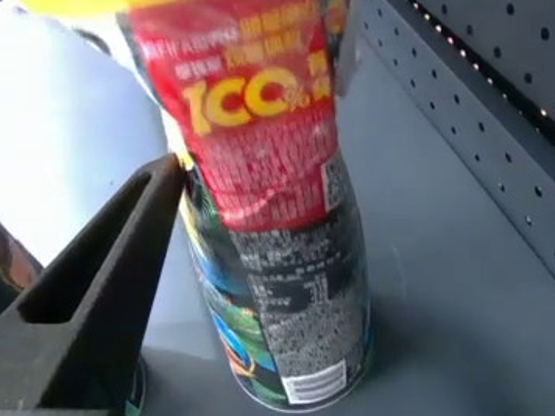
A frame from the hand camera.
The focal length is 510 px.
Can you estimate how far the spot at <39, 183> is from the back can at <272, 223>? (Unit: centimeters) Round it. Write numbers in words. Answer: Twenty-five centimetres.
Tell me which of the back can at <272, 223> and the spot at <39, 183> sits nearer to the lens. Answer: The back can at <272, 223>.
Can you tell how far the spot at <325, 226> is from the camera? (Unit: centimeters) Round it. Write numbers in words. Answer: Thirteen centimetres.
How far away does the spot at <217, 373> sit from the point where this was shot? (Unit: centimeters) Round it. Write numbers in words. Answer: Twenty-four centimetres.
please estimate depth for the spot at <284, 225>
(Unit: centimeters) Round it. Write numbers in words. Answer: Thirteen centimetres.
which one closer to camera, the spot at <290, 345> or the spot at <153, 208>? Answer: The spot at <153, 208>.
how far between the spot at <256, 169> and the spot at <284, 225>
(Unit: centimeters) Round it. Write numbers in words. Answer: Two centimetres.
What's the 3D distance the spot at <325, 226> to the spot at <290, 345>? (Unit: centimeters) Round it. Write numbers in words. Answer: Five centimetres.
